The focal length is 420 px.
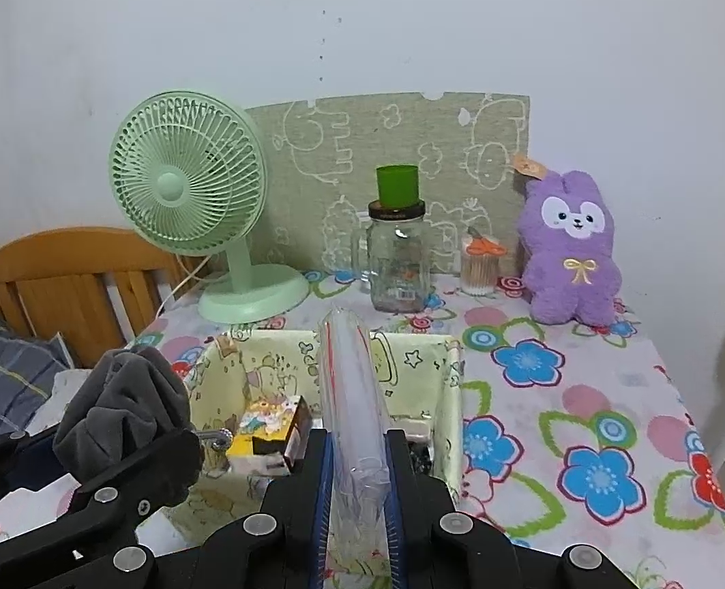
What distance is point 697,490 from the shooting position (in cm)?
24.1

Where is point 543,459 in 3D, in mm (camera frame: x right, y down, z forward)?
(152, 134, 307)

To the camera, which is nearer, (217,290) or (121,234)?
(217,290)

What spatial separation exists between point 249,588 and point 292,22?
0.68 metres

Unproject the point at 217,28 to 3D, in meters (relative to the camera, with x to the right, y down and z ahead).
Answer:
(-0.230, -0.441, 0.556)

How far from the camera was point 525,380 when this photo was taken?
0.41 meters

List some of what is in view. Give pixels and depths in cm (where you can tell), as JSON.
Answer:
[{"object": "yellow fabric box", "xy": [427, 361], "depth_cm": 31.6}, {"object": "clear zip bag", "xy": [355, 409]}, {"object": "flowered tablecloth", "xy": [563, 416], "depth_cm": 35.0}]

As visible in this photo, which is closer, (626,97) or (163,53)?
(626,97)

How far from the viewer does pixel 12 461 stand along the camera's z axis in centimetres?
9.6

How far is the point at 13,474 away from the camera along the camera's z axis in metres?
0.09

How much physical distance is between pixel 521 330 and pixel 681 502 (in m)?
0.29

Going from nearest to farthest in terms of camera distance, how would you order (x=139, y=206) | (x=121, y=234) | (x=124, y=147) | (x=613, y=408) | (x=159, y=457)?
(x=159, y=457)
(x=613, y=408)
(x=124, y=147)
(x=139, y=206)
(x=121, y=234)

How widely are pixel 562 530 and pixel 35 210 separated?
1.16 metres

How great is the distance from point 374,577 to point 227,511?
0.354ft

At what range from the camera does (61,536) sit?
66mm

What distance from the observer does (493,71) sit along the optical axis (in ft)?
1.70

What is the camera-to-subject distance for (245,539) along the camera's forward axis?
0.222ft

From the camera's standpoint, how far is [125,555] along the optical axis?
58 millimetres
